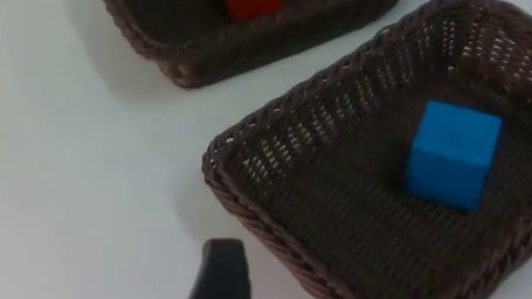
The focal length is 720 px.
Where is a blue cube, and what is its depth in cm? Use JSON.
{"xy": [454, 143], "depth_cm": 48.8}
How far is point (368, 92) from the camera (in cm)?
57.0
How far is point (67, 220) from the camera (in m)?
0.55
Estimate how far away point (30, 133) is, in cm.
61.9
